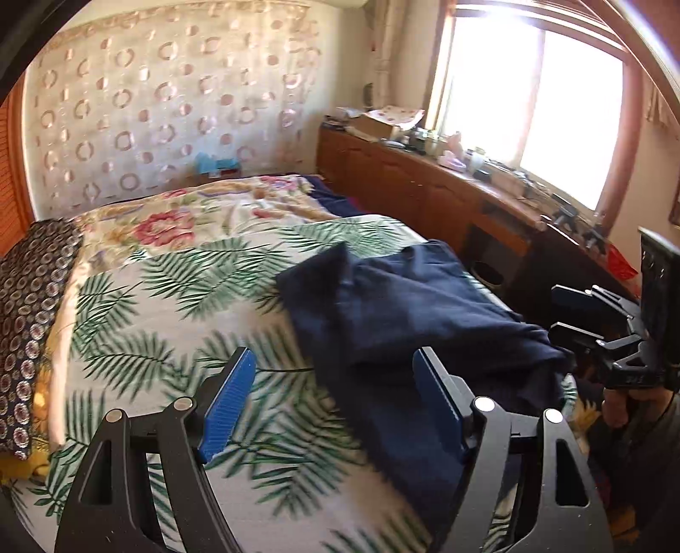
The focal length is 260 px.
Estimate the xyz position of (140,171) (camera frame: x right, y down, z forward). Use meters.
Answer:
(-1.354, -0.802, 1.337)

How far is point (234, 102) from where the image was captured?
143.1cm

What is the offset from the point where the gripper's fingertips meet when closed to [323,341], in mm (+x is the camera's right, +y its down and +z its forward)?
(-9, 14, 100)

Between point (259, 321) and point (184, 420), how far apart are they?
192 mm

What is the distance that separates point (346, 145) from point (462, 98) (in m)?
0.955

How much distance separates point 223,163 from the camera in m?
1.611

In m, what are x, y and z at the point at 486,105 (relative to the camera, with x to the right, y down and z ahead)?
(1.017, -1.201, 1.215)

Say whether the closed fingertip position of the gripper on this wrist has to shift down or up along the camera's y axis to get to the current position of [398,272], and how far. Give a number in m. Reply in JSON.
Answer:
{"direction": "up", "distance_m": 0.050}

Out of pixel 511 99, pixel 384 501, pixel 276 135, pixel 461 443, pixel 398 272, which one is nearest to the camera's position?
pixel 461 443

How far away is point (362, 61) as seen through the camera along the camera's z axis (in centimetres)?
162.8

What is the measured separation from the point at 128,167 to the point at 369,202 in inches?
69.28

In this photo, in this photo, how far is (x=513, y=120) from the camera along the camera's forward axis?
1.111 metres

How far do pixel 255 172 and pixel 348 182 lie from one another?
2.408 ft

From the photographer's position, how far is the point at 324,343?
22.8cm

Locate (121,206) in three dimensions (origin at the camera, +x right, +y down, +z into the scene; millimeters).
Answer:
(-983, -368, 880)

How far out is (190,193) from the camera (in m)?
1.021

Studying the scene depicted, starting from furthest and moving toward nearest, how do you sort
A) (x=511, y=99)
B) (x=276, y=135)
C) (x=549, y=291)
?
(x=276, y=135) > (x=511, y=99) > (x=549, y=291)

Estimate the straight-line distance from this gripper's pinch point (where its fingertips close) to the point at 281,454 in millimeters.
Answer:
98

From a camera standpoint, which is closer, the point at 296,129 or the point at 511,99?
the point at 511,99

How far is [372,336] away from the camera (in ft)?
0.699

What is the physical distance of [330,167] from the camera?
6.493 feet

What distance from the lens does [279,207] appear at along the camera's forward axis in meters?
1.061

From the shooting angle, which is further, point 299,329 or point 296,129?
point 296,129

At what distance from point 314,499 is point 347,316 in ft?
0.509

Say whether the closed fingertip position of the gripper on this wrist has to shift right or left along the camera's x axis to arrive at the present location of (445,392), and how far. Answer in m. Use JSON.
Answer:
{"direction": "right", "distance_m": 0.039}

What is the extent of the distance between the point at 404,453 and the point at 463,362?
0.095 metres

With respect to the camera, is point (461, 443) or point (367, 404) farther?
point (367, 404)
